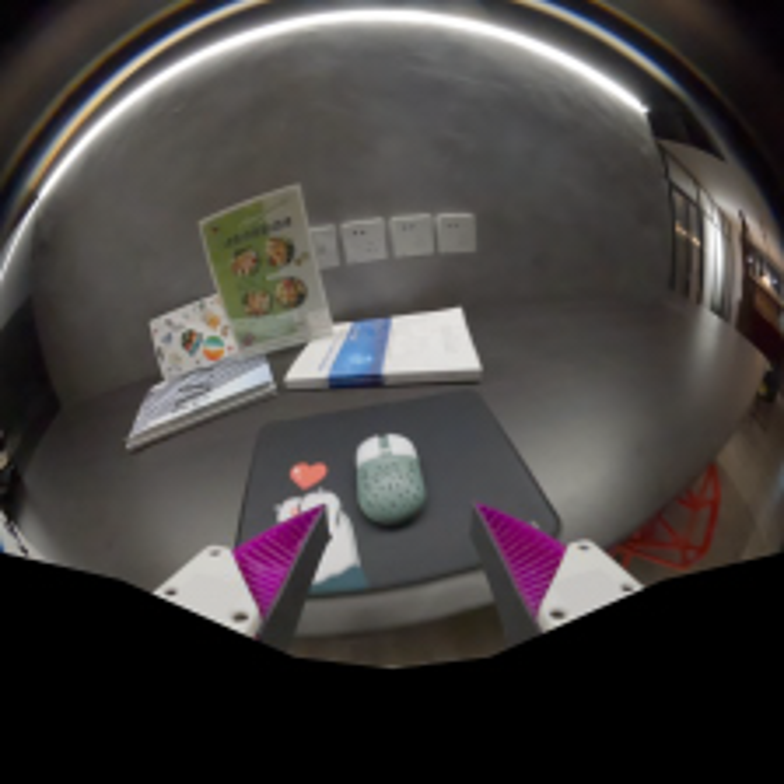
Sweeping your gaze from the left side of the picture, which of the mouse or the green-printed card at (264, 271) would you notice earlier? The green-printed card.
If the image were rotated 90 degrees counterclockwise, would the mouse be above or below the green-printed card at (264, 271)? Above.
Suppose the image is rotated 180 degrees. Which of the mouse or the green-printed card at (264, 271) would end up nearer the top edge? The mouse.
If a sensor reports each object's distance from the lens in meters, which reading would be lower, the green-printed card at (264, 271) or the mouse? The mouse.
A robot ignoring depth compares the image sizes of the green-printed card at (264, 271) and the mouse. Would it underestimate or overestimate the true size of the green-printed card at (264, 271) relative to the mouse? Underestimate.
